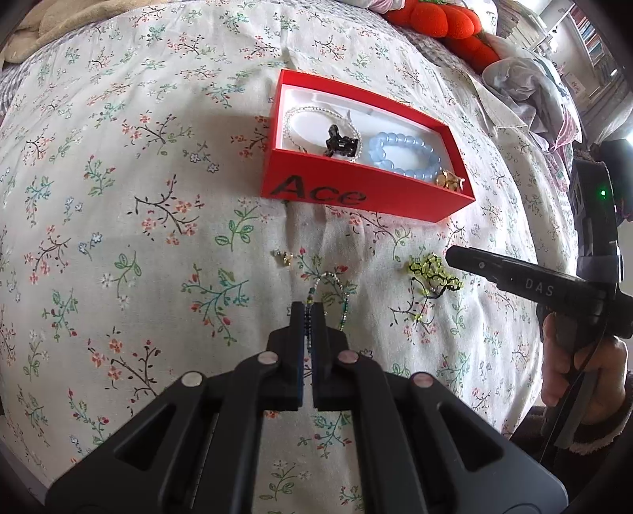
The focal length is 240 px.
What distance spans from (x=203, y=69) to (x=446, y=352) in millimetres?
401

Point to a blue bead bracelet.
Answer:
(403, 156)

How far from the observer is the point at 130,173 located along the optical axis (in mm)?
150

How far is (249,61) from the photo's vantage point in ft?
0.82

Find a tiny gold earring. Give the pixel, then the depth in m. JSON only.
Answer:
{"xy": [285, 257], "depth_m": 0.174}

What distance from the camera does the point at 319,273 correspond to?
178mm

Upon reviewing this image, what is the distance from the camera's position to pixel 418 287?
19.3cm

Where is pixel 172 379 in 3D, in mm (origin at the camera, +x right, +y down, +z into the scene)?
(-86, 84, 123)

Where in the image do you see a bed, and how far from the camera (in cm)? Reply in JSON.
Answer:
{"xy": [118, 197], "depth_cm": 14.1}

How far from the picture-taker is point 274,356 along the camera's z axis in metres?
0.08

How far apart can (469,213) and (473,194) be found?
0.09 metres

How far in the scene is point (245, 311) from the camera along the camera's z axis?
0.504 feet

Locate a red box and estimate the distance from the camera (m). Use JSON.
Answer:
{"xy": [368, 197], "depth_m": 0.180}

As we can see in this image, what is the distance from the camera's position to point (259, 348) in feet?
0.49

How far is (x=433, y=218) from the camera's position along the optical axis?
21.2cm

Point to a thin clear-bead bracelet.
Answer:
(300, 118)

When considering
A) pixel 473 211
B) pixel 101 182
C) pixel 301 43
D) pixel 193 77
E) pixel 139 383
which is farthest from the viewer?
pixel 301 43

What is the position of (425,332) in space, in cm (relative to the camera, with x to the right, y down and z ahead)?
(10.0, 7.0, 17.9)

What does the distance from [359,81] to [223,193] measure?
0.26 meters

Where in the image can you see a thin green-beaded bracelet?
(330, 286)

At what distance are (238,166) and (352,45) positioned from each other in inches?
12.55

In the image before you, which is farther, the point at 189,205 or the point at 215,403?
the point at 189,205

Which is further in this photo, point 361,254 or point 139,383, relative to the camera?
point 361,254
